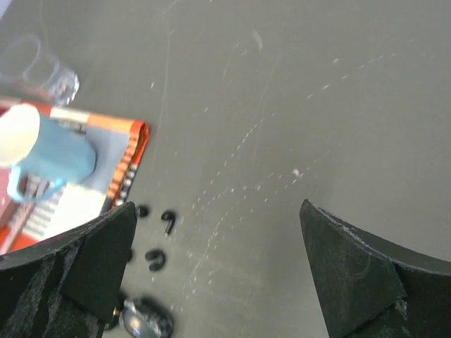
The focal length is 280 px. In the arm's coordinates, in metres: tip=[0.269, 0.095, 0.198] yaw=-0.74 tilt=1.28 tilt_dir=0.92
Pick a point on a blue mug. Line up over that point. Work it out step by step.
Blue mug: at (39, 148)
Where the gripper would land: (266, 248)
Gap right in the picture ≈ -0.247 m
Gap up in the picture ≈ 0.110 m
Picture right, in the arm's axes = (cos(yaw), sin(yaw)) = (cos(-0.74), sin(-0.74)) = (0.738, -0.674)
Picture up, in the arm's axes = (-sin(yaw), cos(yaw)) = (0.674, 0.738)
Move = gap right × picture right + gap up × picture up = -0.247 × (0.738, -0.674) + 0.110 × (0.674, 0.738) = (-0.108, 0.248) m
New position = tip + move = (0.269, 0.095) + (-0.108, 0.248) = (0.161, 0.343) m
Length of the move = √((-0.108)² + 0.248²) = 0.270 m
Lined up before the move (within 0.02 m)? 0.270 ≥ 0.02, so no
